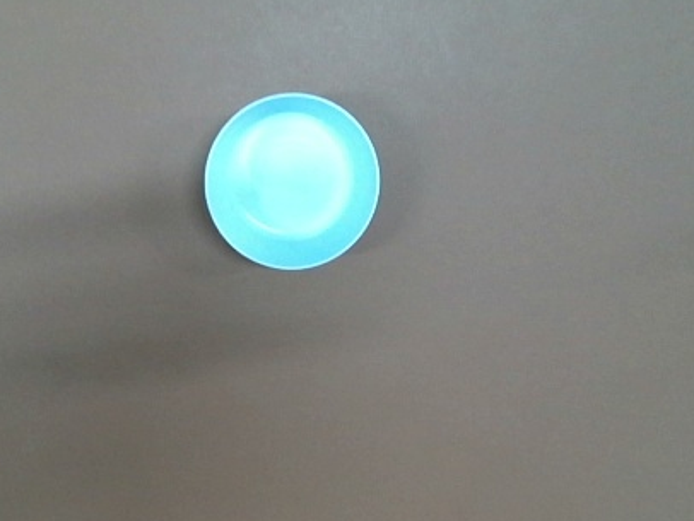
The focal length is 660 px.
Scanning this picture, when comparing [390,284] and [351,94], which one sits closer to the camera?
[351,94]

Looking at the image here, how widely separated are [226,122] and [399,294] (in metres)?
0.186

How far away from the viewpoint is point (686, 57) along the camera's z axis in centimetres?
51.0

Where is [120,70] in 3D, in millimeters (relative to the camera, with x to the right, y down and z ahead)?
(-161, -134, 465)

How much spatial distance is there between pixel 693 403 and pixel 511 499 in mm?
170

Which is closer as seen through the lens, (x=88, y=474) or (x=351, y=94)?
(x=351, y=94)

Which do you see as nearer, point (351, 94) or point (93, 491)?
point (351, 94)

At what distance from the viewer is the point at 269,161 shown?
0.486 m

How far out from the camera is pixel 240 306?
0.515 meters

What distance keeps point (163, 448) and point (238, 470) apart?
0.067 m

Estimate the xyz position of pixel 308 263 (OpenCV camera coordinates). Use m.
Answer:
(-0.029, 0.003, 0.487)

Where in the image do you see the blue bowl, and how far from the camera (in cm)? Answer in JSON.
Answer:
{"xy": [294, 181], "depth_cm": 49.1}

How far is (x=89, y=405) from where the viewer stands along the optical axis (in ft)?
1.702

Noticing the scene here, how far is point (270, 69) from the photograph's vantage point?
478 millimetres

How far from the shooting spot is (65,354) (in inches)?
19.95

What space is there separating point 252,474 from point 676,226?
39.2 cm

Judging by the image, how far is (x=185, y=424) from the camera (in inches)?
20.94

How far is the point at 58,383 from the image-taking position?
0.512 meters
